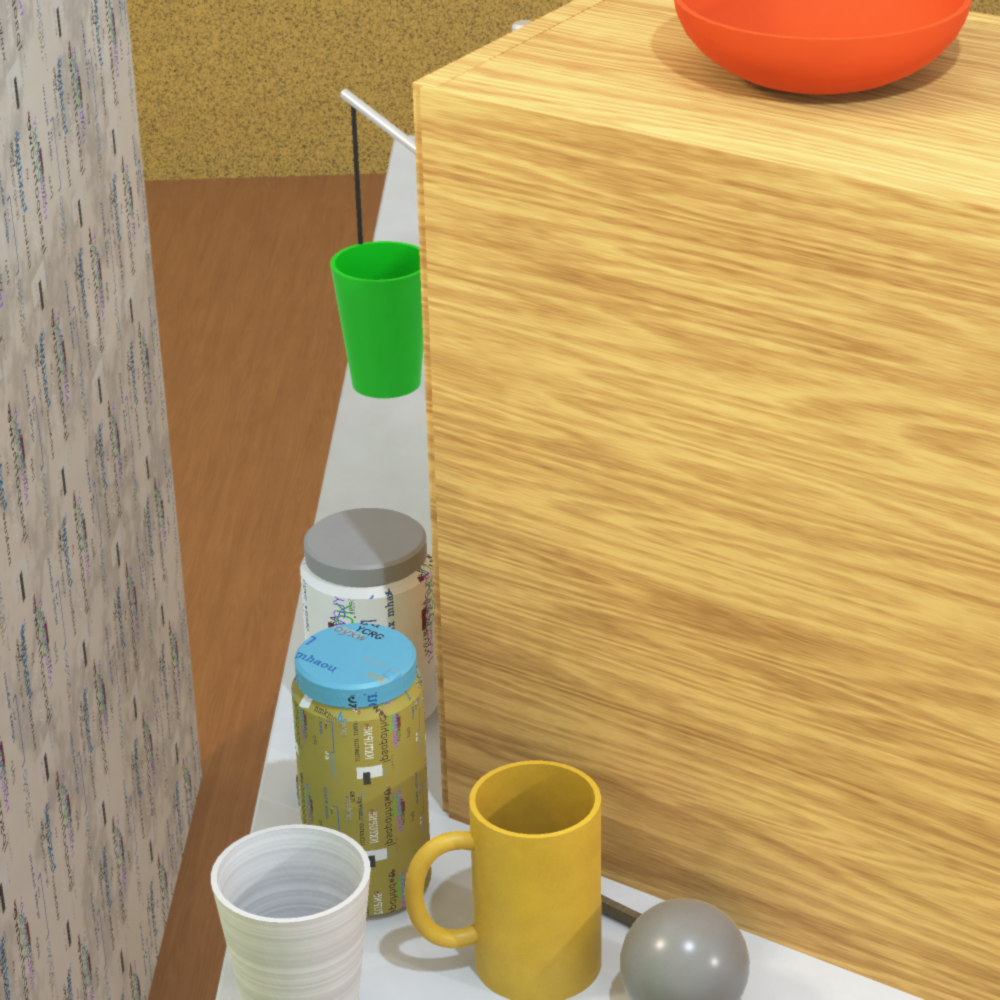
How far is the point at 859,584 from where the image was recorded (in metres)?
1.228

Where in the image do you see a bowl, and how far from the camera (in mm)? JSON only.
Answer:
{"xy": [822, 55], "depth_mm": 1180}

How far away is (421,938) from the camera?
1.372 metres

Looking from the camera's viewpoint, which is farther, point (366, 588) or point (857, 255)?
point (366, 588)

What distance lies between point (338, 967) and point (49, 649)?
86.4cm

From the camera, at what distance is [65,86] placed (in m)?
2.131

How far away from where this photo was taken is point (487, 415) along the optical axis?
51.90 inches

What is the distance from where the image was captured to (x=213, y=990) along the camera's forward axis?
2.511m

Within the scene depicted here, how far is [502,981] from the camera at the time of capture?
1.323 metres

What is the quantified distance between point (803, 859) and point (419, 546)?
31.6 centimetres

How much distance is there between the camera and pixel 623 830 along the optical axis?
4.564 ft

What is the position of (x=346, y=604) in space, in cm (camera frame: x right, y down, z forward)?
(-9.1, 6.2, 148.9)

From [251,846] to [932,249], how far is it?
0.463 meters

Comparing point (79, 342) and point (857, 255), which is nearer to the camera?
point (857, 255)

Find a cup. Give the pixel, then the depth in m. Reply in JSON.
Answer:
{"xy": [381, 316], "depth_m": 1.714}

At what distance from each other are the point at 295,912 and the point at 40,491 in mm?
798

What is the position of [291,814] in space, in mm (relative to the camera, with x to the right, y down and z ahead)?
(-122, 184, 1474)

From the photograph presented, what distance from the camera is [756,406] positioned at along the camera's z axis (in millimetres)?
1218

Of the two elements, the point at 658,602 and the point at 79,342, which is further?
the point at 79,342
